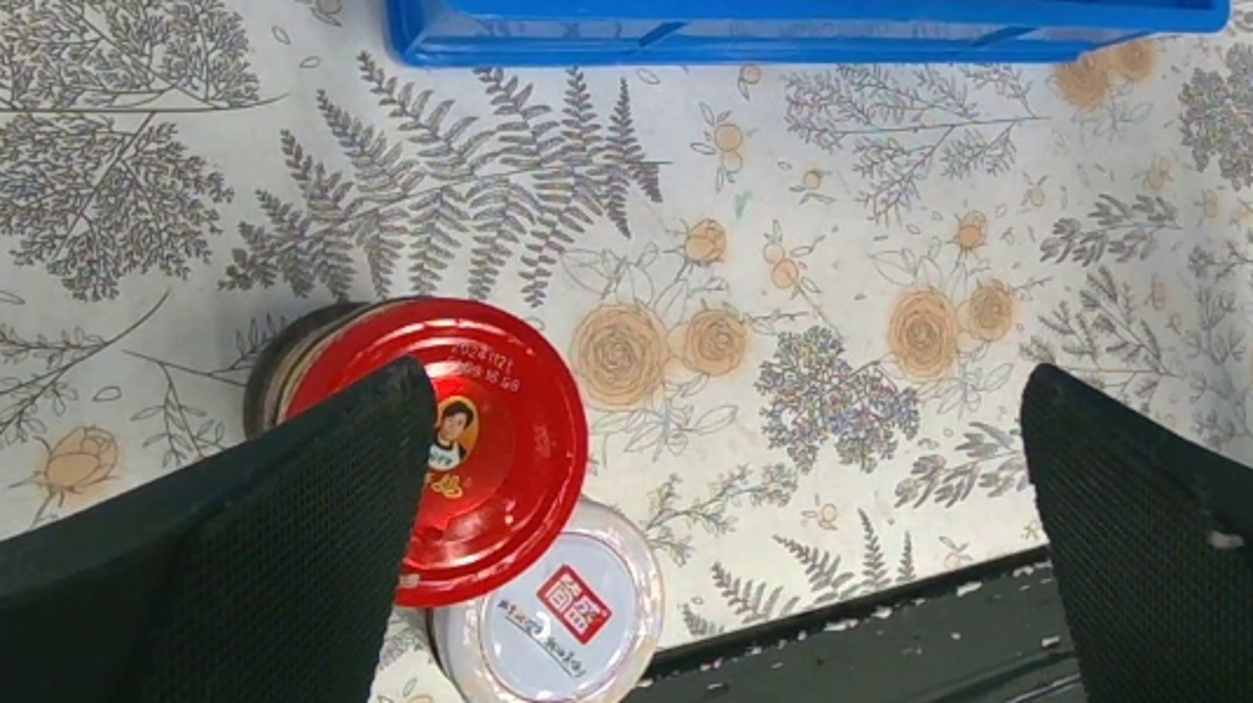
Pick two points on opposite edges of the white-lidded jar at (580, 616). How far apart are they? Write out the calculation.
Real span ~ 5.9 cm
Endpoints: (466, 698), (656, 562)
Span in the image = sqrt((656 - 466)**2 + (698 - 562)**2) = 234 px
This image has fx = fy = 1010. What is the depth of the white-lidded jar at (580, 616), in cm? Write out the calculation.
Depth = focal length * real span / span in the image = 1010 * 5.9 / 234 = 25.5 cm
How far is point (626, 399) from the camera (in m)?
0.381
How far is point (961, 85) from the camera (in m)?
0.473
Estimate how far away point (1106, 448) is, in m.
0.116
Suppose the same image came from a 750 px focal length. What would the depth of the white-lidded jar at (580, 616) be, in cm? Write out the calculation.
Depth = focal length * real span / span in the image = 750 * 5.9 / 234 = 18.9 cm
